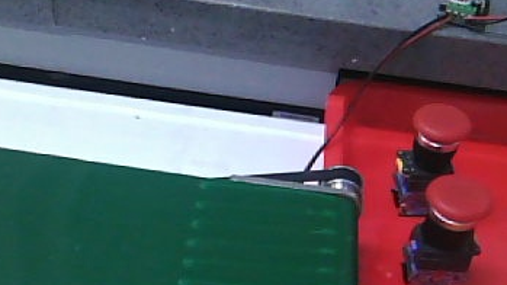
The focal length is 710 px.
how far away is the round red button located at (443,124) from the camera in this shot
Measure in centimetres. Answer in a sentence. The round red button located at (443,124) appears at a camera distance of 46.6 centimetres.
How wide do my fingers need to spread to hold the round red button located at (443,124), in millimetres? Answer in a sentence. To fit around the round red button located at (443,124), the fingers should spread 36 millimetres.
